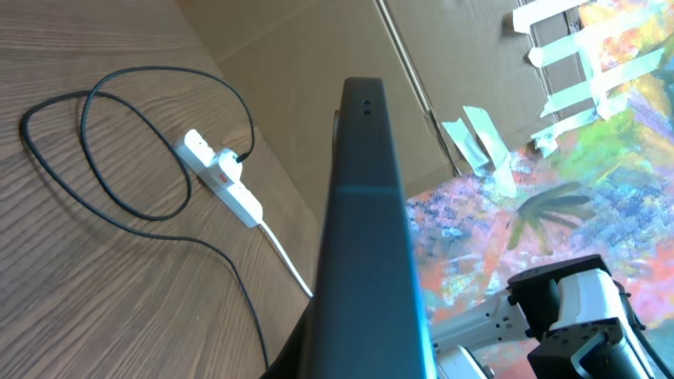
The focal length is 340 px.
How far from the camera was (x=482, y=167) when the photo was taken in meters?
1.005

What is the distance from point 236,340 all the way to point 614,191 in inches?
51.14

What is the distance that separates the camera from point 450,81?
2.941ft

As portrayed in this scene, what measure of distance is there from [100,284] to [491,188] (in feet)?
3.272

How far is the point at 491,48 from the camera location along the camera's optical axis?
33.96 inches

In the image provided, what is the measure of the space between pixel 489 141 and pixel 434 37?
0.328 m

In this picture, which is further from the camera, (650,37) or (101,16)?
(650,37)

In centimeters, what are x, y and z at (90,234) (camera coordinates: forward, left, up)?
(34.1, 25.0, -4.4)

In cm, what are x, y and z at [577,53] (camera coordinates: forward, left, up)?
(87.0, -61.5, 35.4)

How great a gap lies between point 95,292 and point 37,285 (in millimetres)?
49

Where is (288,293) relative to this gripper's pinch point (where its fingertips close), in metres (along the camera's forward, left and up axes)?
(0.579, 0.098, -0.168)

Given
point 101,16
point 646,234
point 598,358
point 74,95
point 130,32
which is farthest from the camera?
point 646,234

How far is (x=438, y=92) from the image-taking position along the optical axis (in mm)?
906

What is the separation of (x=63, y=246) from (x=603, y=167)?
126.0cm

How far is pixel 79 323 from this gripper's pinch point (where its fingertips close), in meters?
0.312

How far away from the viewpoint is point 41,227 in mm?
301

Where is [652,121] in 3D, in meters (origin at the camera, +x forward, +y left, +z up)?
(0.947, -0.878, 0.194)

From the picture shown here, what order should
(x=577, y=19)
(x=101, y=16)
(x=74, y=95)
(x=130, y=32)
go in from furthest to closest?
1. (x=577, y=19)
2. (x=130, y=32)
3. (x=101, y=16)
4. (x=74, y=95)

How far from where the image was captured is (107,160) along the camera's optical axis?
40.4cm

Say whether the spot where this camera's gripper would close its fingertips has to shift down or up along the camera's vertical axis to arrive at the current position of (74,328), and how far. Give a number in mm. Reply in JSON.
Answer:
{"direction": "down", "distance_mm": 84}

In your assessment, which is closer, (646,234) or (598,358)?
(598,358)

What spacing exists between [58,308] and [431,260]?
3.404 feet

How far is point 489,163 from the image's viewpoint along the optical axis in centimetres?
99.6

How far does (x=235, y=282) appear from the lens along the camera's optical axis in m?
0.530

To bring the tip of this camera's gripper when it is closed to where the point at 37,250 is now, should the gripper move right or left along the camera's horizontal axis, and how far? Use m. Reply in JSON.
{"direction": "left", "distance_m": 0.257}

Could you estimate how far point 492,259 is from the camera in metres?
1.153

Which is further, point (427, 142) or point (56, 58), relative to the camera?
point (427, 142)
